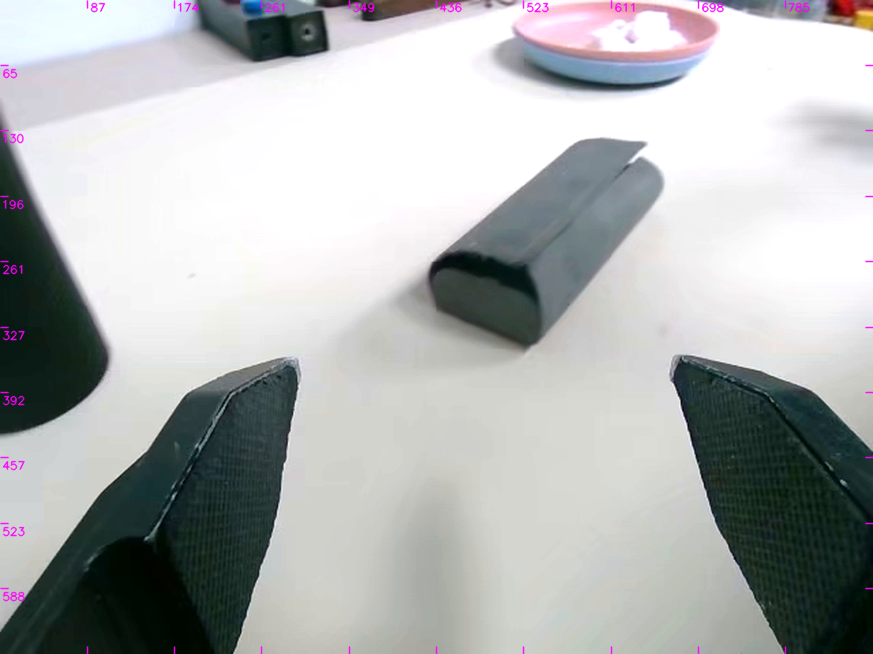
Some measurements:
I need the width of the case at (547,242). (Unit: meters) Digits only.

0.058

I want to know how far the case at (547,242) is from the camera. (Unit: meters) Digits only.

0.233

